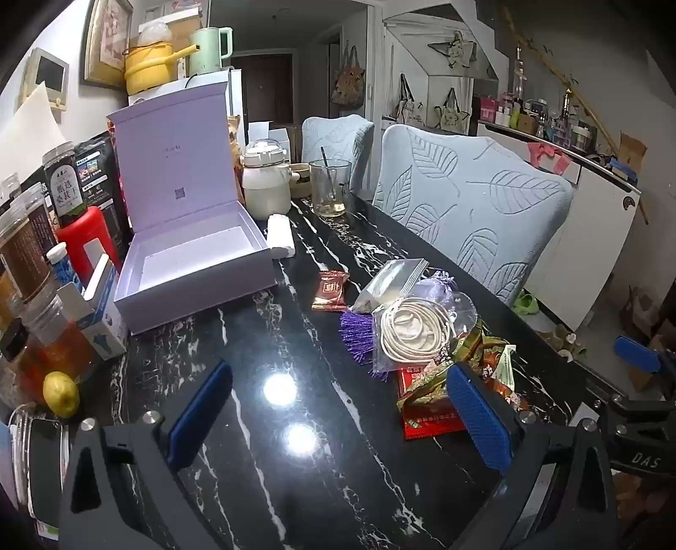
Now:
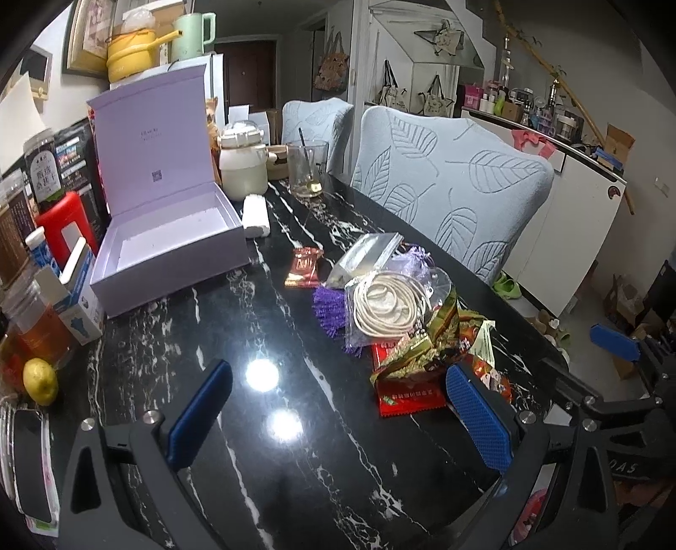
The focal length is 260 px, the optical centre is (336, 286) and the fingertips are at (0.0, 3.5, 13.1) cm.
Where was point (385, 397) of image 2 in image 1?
[410, 421]
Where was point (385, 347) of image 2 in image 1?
[411, 372]
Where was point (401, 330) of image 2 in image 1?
[426, 355]
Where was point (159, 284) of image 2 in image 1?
[184, 303]
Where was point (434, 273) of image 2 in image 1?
[457, 297]
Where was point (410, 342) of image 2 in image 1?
[436, 369]
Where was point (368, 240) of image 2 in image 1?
[394, 266]
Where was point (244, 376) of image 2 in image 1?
[272, 398]
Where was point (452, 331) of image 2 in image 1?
[477, 360]
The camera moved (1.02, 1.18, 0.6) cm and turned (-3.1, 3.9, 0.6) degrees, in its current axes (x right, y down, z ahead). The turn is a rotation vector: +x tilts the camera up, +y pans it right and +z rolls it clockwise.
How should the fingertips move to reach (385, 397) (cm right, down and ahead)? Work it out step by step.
In image 1: (410, 421)
Lens distortion: too large to triangulate
Depth by eye ~ 19.7 cm
Right of the camera ~ 4.0 cm
Down from the camera ~ 9.2 cm
From the fingertips = (right, down, depth) - fingertips = (4.0, 9.2, 19.7) - (0.0, 3.5, 13.1) = (4.0, 5.7, 6.6) cm
Between the fingers? no
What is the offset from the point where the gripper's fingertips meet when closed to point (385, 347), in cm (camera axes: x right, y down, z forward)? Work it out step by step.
In image 1: (411, 372)
Lens distortion: small
With the camera's turn undone = (411, 372) rotated by (3.1, -3.9, -0.6) degrees = (392, 355)
Parallax in y = 355 - 347 = 8 px, too small to triangulate
Depth by eye ~ 23.3 cm
Right of the camera ~ 4.5 cm
Down from the camera ~ 5.7 cm
From the fingertips = (right, down, depth) - fingertips = (4.5, 5.7, 23.3) - (0.0, 3.5, 13.1) = (4.5, 2.2, 10.2) cm
Between the fingers? no
